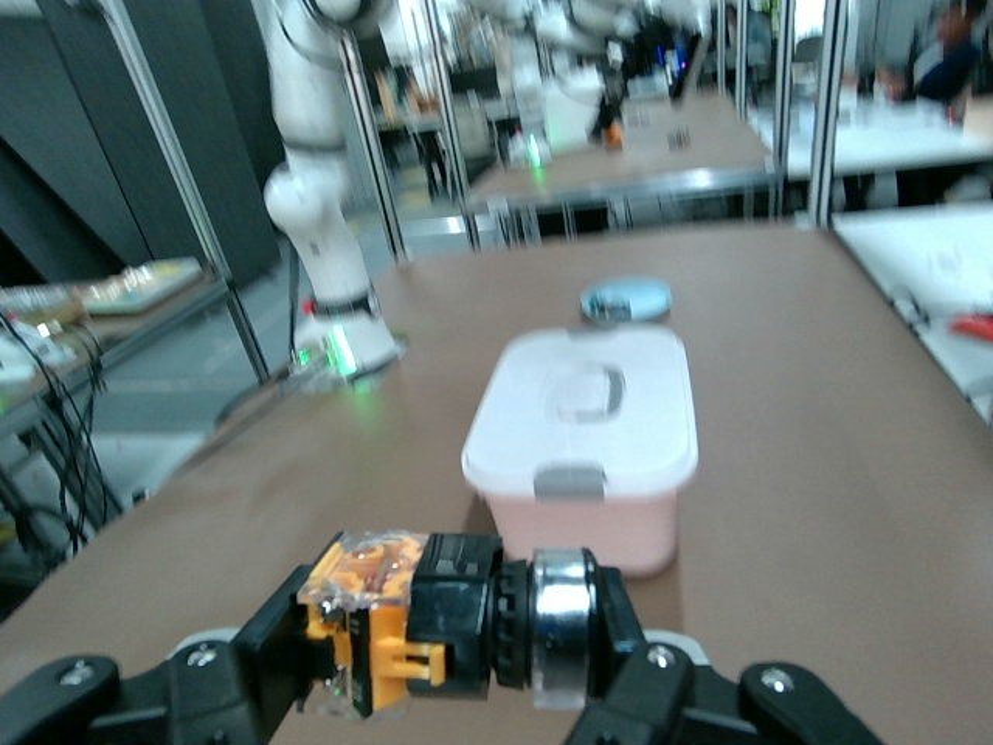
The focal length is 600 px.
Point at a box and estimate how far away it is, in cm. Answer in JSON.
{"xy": [581, 446], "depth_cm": 60.5}
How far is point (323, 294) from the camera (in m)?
1.12
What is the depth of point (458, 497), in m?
0.81
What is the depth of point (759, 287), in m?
1.23
